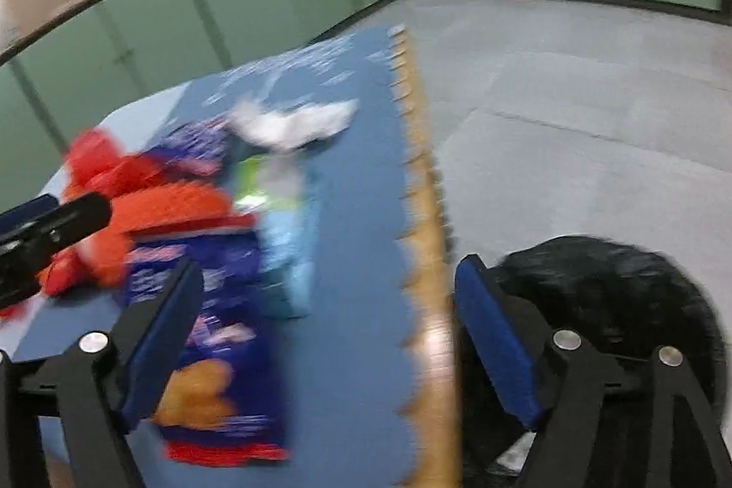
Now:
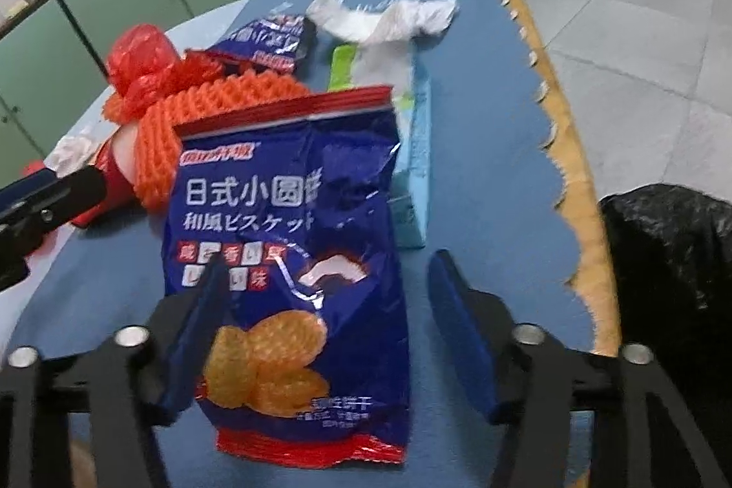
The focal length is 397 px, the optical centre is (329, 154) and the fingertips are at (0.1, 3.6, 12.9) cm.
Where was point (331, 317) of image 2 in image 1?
[236, 363]
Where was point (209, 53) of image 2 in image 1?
[149, 157]
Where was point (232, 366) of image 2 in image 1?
[169, 396]
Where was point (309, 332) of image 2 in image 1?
[222, 372]
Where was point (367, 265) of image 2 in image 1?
[254, 331]
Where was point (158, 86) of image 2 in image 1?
[109, 185]
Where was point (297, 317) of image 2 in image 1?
[214, 363]
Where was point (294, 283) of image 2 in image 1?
[209, 342]
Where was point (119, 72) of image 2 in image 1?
[79, 169]
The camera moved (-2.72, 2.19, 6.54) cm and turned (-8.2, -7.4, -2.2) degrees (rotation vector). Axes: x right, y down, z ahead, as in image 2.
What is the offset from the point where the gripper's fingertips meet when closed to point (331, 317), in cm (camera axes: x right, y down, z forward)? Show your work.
In image 1: (236, 363)
Lens distortion: too large to triangulate
Depth ≈ 11.0 cm
Right of the camera ≈ 0.1 cm
Down from the camera ≈ 4.8 cm
From the fingertips = (right, down, depth) - fingertips = (0.1, 4.8, 11.0) - (0.1, 3.6, 12.9) = (0.0, 1.2, -1.9) cm
Between the fingers? yes
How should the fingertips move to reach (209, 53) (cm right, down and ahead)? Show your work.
In image 1: (149, 157)
Lens distortion: too large to triangulate
Depth ≈ 26.8 cm
Right of the camera ≈ -8.5 cm
Down from the camera ≈ -7.1 cm
From the fingertips = (right, down, depth) - fingertips = (-8.5, -7.1, 26.8) - (0.1, 3.6, 12.9) = (-8.6, -10.7, 13.9) cm
Between the fingers? no
